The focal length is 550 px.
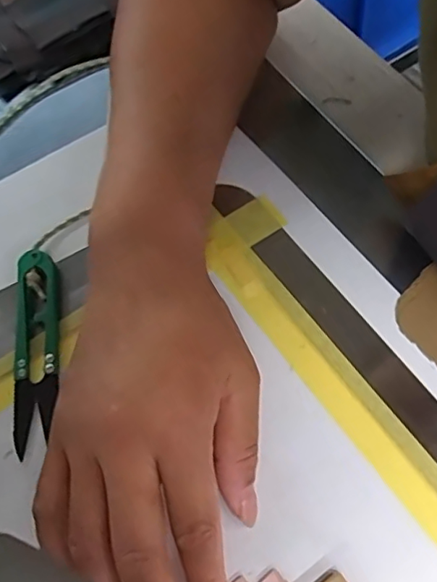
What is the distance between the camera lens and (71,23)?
0.375m

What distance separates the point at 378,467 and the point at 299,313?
0.085 meters

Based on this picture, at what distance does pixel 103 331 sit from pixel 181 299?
0.117ft

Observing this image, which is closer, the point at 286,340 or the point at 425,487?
the point at 425,487

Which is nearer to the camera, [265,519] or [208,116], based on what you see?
[265,519]

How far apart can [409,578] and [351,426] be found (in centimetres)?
6.8

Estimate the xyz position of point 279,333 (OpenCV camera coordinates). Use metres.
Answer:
(0.032, 0.022, 0.278)

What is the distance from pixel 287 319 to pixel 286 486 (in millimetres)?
82

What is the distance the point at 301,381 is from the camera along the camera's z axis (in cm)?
26.7

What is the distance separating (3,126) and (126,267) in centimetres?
17.3

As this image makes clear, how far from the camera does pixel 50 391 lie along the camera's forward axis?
0.279m

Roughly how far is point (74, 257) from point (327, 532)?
195mm

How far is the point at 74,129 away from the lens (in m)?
0.353

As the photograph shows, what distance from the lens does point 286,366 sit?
0.889 ft

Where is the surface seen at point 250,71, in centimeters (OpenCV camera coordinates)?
(2.0, -12.8, 32.2)

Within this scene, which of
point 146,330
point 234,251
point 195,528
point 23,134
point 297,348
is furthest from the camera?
point 23,134

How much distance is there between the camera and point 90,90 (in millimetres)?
366

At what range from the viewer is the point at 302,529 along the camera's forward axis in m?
0.240

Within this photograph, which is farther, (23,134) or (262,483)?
(23,134)

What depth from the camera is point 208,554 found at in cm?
21.3

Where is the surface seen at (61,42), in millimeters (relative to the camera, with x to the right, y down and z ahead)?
(-99, -161, 373)

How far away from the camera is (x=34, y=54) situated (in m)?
0.374

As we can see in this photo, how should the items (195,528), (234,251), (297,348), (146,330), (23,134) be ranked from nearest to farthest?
(195,528) < (146,330) < (297,348) < (234,251) < (23,134)
